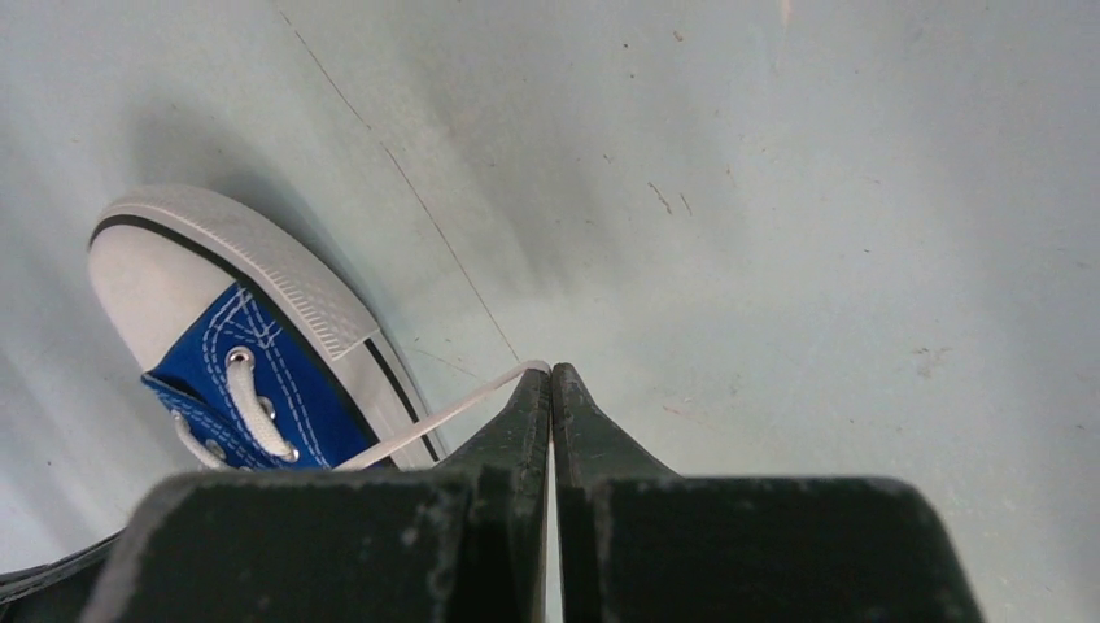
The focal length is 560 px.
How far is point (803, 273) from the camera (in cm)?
14.1
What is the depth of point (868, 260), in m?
0.134
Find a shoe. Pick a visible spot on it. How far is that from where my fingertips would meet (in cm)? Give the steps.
Where the fingertips would meet: pixel (551, 379), depth ~ 14.9 cm
Shoe: pixel (276, 377), depth ~ 18.3 cm
Ahead = object depth - fingertip depth = 18.3 - 14.9 = 3.4 cm
Right of the fingertips ~ -9.1 cm
Down from the fingertips ~ 0.3 cm
Distance = sqrt(ahead**2 + right**2 + down**2) = sqrt(3.4**2 + (-9.1)**2 + 0.3**2) = 9.7 cm
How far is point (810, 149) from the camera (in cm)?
13.1
